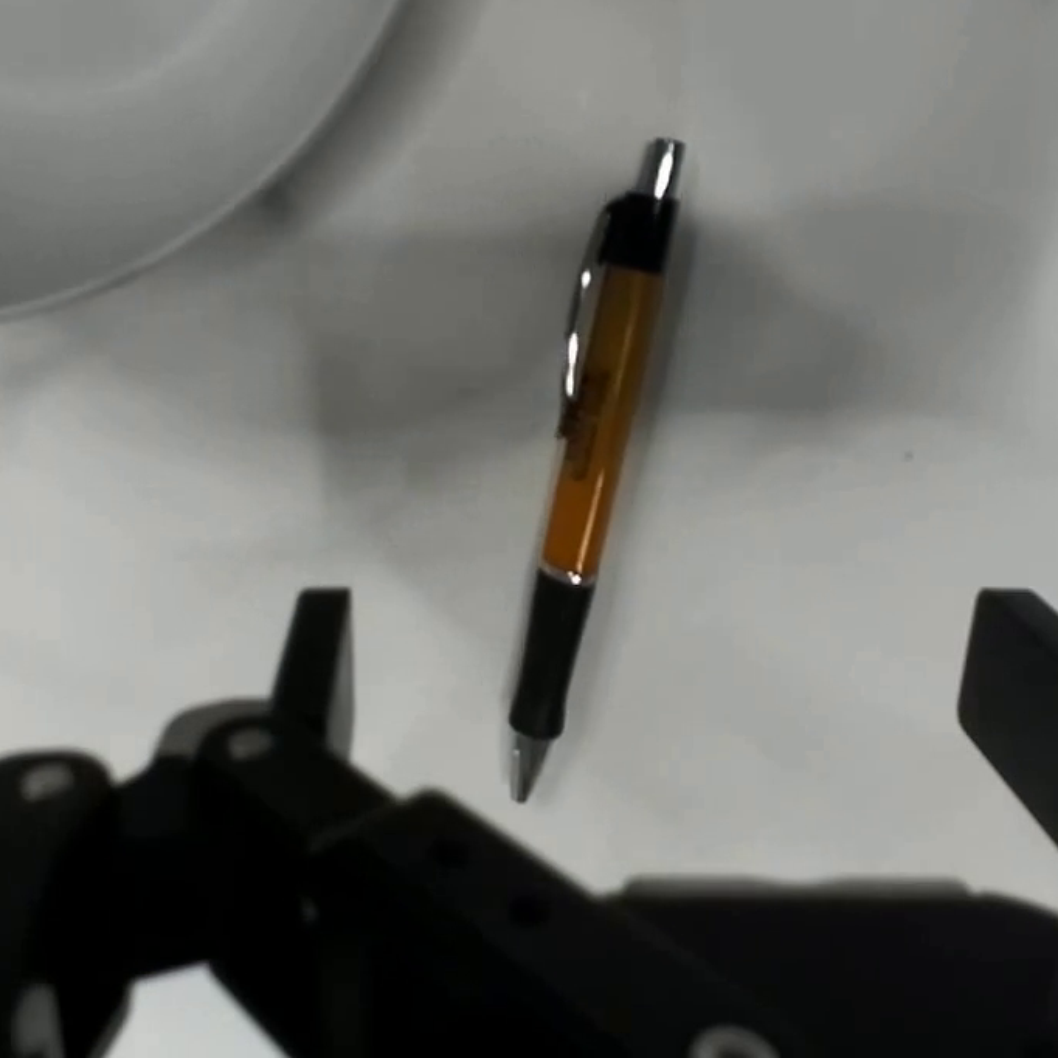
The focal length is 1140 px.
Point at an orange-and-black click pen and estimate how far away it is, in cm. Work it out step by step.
Pixel: (596, 463)
Opposite edges: (513, 793), (649, 146)
Size in the image = sqrt((649 - 513)**2 + (793 - 146)**2) = 661 px
Real size ~ 13.9 cm
Distance from the camera = focal length * real size / size in the image = 1140 * 13.9 / 661 = 24.0 cm
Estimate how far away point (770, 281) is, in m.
0.226
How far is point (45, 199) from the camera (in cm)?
21.1
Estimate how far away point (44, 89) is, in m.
0.222
